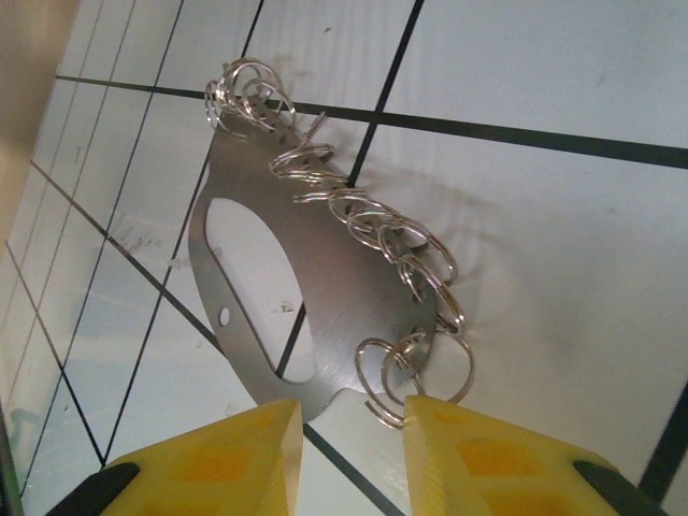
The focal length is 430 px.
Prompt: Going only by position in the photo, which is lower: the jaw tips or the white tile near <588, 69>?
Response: the jaw tips

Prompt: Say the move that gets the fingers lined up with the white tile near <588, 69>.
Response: 54 mm to the right, 69 mm up

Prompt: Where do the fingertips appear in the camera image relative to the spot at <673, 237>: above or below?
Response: below

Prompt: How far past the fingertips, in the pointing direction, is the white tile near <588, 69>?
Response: 38 mm

